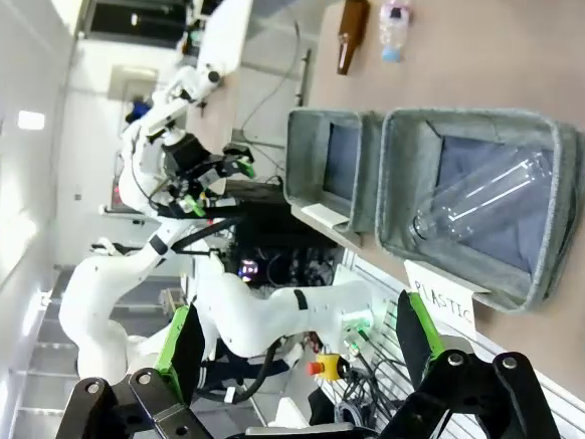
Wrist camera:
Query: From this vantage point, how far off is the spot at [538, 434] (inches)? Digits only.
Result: 3
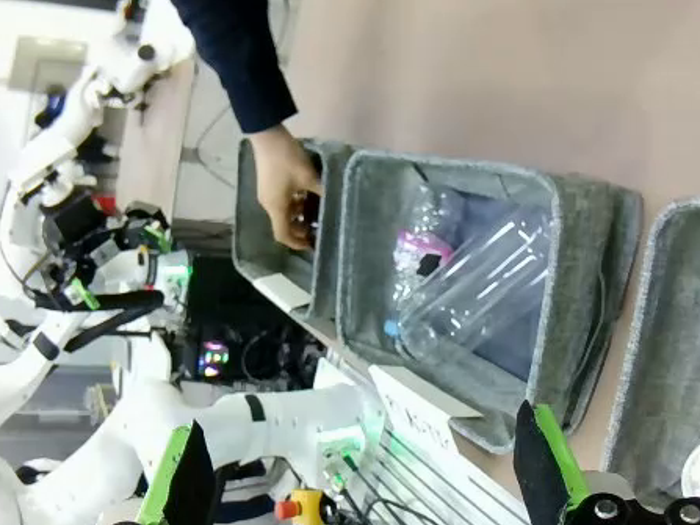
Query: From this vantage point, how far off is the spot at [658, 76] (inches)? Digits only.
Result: 16
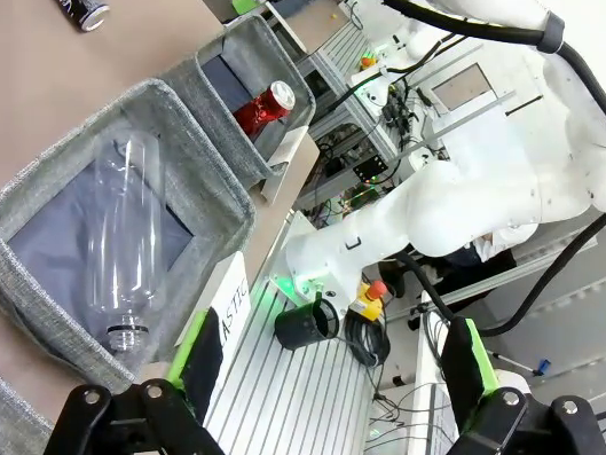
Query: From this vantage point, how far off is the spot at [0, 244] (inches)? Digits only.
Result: 10
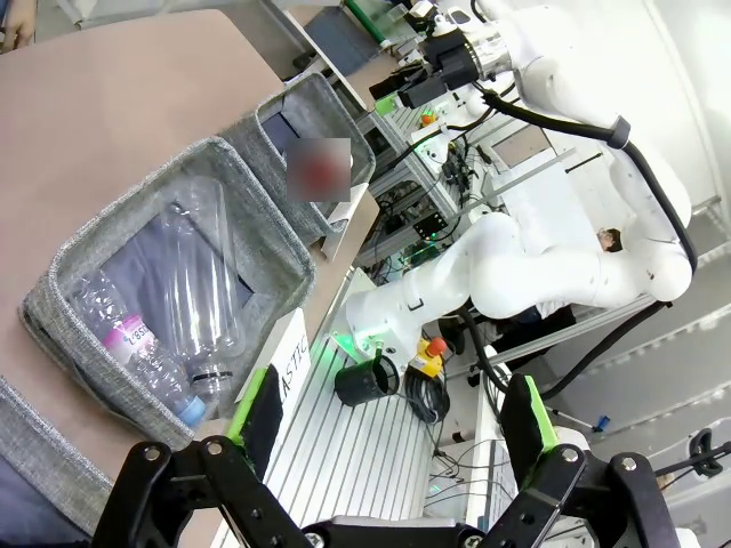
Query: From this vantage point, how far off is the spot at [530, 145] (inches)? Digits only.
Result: 91
